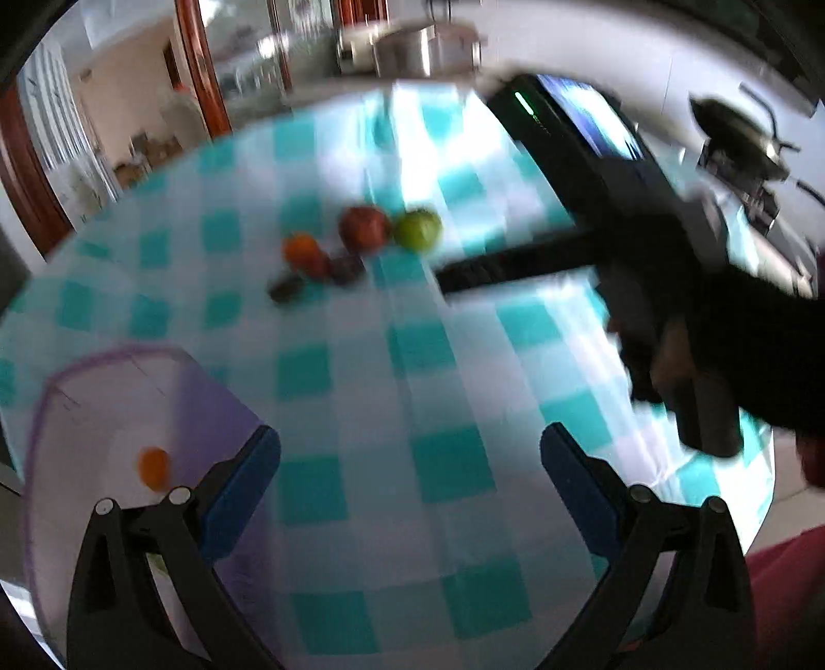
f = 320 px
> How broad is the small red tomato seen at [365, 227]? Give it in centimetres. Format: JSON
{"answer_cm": 5.9}
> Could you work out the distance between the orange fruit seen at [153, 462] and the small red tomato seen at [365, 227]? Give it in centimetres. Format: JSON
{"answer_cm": 32.8}
